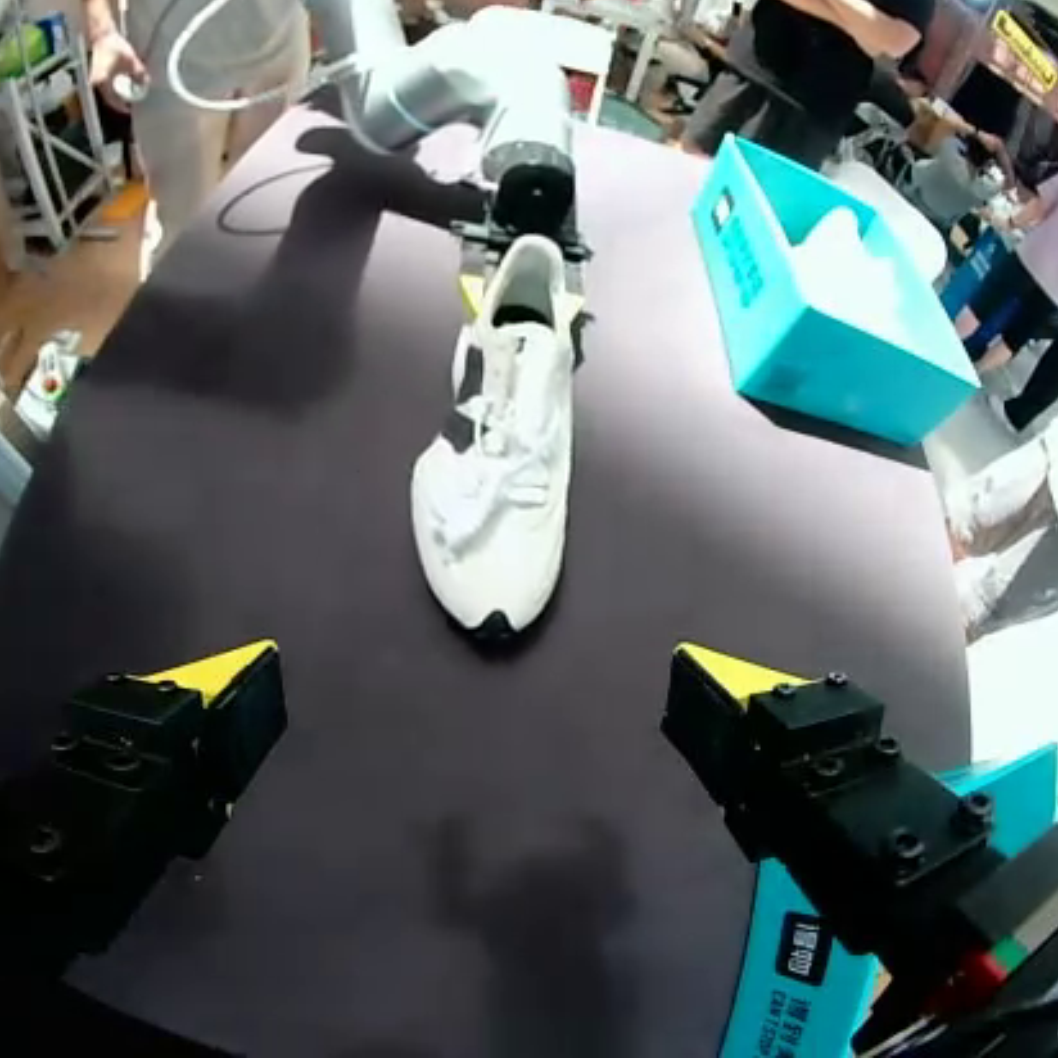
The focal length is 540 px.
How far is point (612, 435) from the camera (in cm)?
46.6
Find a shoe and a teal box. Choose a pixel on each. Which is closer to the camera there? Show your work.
Shoe: at (489, 481), depth: about 34.5 cm
Teal box: at (894, 383), depth: about 45.7 cm
Compare the depths: 34.5 < 45.7
Answer: shoe
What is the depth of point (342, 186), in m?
0.607
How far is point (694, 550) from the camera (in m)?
0.421
